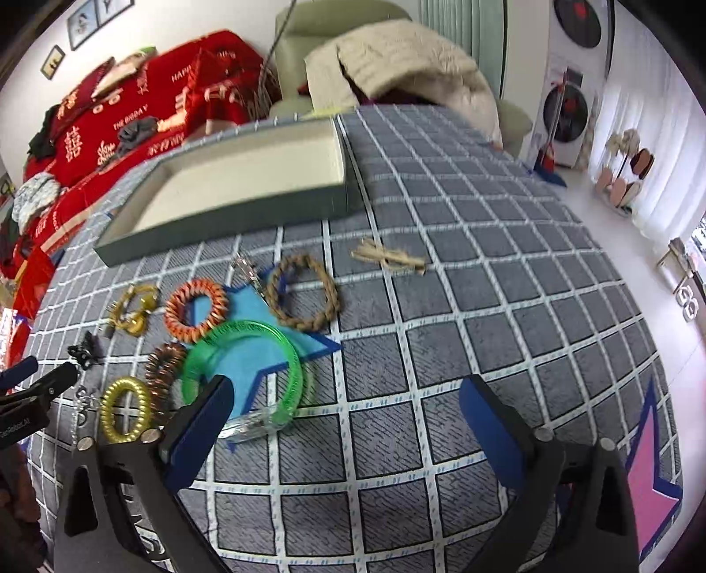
closer: pixel x=235, y=511 or pixel x=504, y=323 = pixel x=235, y=511
measured depth of pixel x=247, y=281 (centimetres) = 19
camera-nearest of pixel x=523, y=218 and pixel x=152, y=413 = pixel x=152, y=413
pixel x=455, y=512/pixel x=183, y=199 closer to camera = pixel x=455, y=512
pixel x=455, y=512 to pixel x=235, y=511 dist (centimetres) = 11
